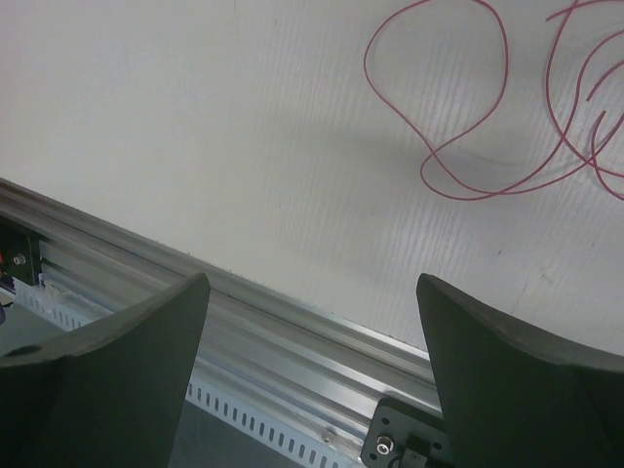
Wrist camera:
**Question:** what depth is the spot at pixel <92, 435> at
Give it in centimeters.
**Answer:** I'd estimate 7.3 cm.

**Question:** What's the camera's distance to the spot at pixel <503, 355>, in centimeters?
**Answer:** It's roughly 8.0 cm from the lens.

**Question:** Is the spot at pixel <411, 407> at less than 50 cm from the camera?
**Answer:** Yes

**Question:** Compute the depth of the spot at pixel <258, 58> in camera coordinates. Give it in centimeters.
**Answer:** Estimated at 27.0 cm.

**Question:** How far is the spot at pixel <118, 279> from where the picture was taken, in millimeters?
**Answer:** Looks like 399 mm.

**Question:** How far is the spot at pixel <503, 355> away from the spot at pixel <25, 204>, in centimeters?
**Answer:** They're about 50.7 cm apart.

